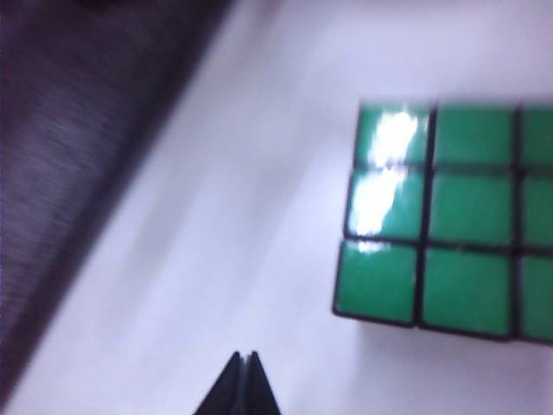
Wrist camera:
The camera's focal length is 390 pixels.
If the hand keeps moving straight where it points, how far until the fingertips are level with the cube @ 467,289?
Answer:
Approx. 0.006 metres.
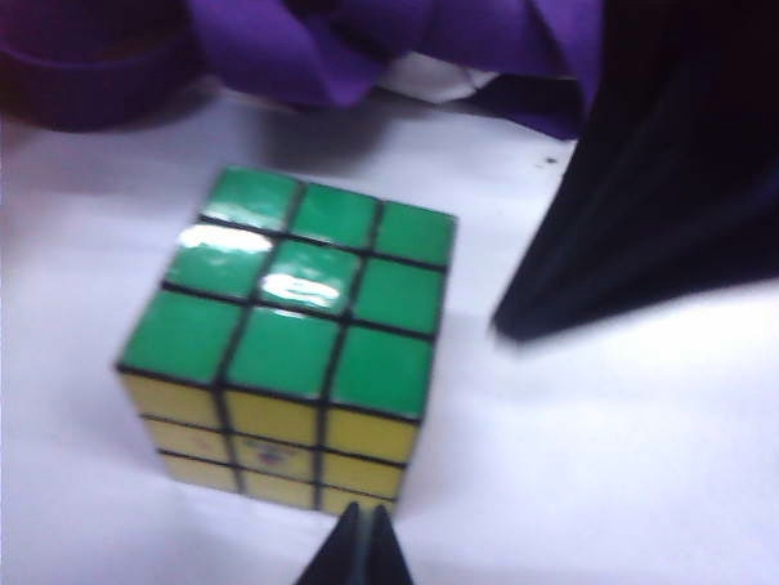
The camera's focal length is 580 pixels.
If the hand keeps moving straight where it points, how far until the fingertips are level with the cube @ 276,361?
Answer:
Approx. 0.021 metres.
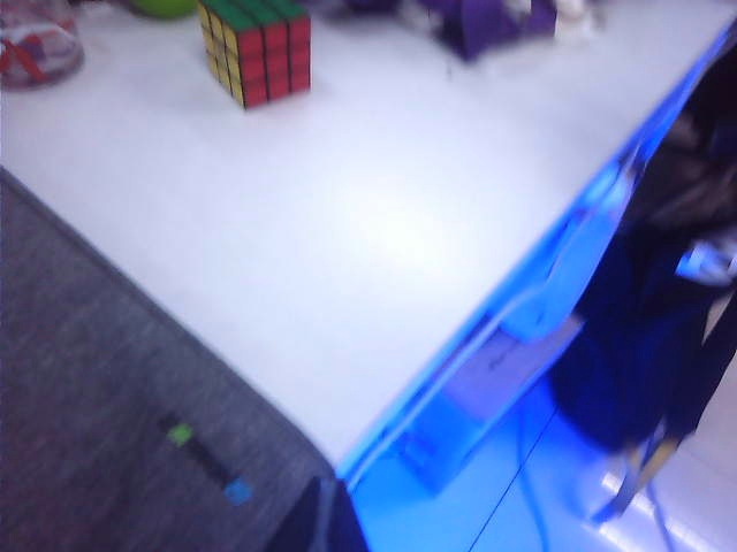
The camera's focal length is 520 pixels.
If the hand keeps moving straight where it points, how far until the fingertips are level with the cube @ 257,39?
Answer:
Approx. 0.321 metres.
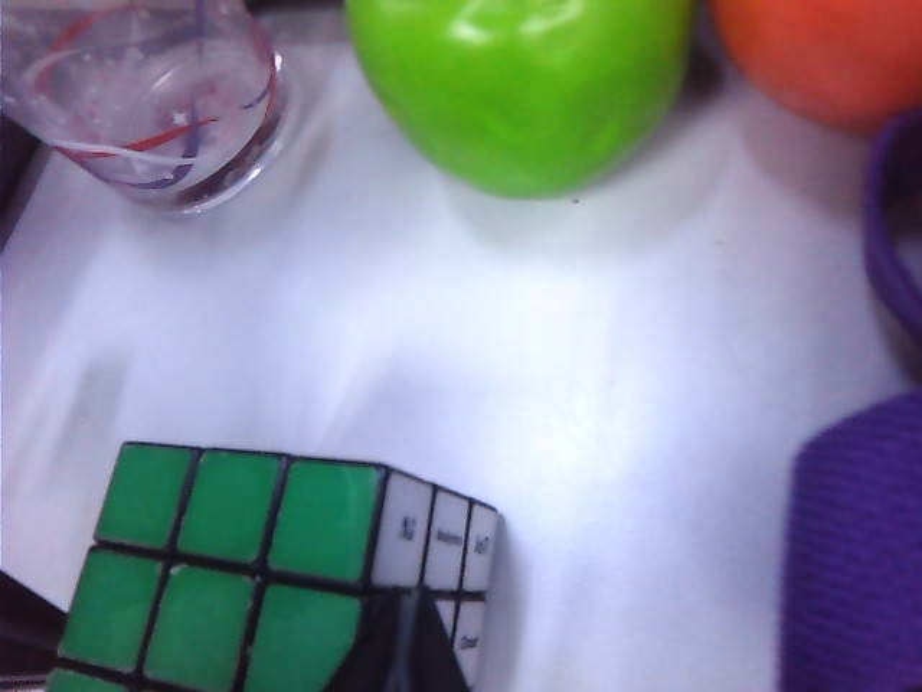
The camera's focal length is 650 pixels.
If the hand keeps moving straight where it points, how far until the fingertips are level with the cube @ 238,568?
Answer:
Approx. 0.007 metres.
